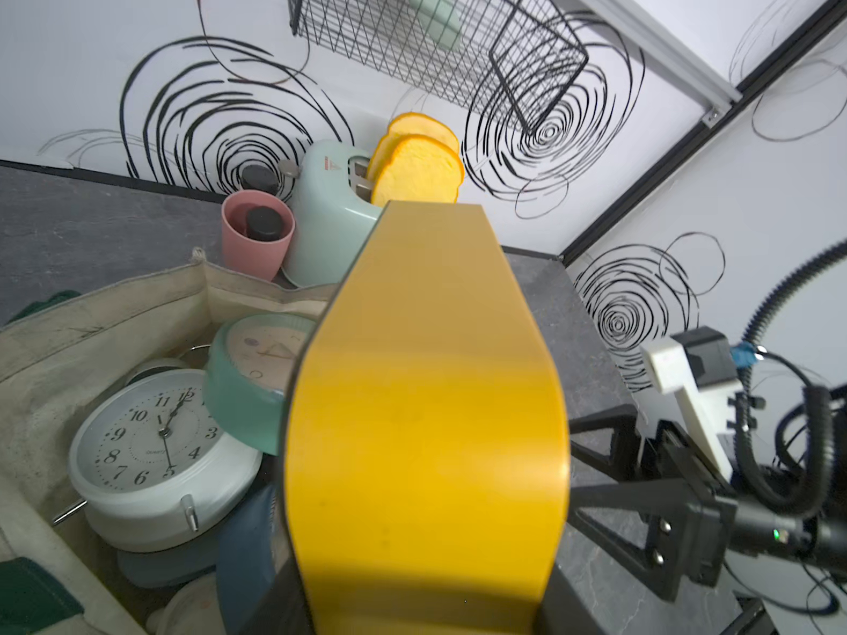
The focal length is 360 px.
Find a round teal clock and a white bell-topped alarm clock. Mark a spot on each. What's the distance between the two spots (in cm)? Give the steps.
Round teal clock: pixel (258, 345), depth: about 25.5 cm
White bell-topped alarm clock: pixel (158, 470), depth: about 23.9 cm
Offset across the image: about 9.7 cm
Depth offset = 25.5 - 23.9 = 1.6 cm
Distance = sqrt(offset across the image^2 + depth offset^2) = sqrt(9.7^2 + 1.6^2) = 9.8 cm
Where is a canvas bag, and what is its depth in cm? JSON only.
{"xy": [1, 405], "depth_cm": 18.0}
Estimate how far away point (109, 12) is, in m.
0.385
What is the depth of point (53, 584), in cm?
17.6
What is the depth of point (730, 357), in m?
0.233
